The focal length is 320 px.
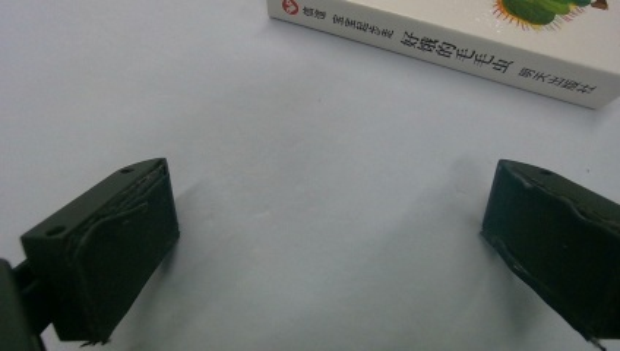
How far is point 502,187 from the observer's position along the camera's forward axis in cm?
7.7

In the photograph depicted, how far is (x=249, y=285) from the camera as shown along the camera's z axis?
0.09 m

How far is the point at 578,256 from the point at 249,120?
95 millimetres

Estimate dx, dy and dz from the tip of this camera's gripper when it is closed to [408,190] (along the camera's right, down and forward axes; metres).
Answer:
(0.022, -0.003, -0.011)

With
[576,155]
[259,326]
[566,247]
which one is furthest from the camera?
[576,155]

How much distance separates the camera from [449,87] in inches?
4.65

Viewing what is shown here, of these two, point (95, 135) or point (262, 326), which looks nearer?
point (262, 326)

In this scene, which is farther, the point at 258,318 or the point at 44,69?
the point at 44,69

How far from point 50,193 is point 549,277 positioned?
0.14m

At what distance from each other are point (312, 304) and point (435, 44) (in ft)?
0.32

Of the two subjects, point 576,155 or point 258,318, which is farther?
point 576,155

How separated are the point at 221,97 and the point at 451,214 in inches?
3.45

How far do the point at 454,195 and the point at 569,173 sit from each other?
4.1 centimetres

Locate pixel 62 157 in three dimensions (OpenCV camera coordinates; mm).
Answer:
(-83, -6, 105)

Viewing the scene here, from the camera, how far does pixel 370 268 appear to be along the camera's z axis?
93 mm

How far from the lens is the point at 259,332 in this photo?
3.37 inches

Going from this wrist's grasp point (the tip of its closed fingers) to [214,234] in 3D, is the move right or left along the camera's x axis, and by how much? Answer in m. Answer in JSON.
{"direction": "left", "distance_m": 0.038}

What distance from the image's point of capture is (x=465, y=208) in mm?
100

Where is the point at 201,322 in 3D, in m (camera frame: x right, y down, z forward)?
(-0.030, 0.040, 0.086)

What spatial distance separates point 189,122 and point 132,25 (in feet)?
0.18

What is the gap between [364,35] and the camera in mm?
121

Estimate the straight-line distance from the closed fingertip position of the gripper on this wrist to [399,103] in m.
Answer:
0.04

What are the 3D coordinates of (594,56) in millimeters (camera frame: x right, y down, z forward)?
(94, -40, 105)

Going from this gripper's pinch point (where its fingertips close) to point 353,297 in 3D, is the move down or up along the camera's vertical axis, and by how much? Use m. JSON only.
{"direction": "down", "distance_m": 0.027}

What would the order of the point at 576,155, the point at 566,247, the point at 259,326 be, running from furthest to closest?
the point at 576,155, the point at 259,326, the point at 566,247

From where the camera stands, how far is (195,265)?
92 mm

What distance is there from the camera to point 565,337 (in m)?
0.09
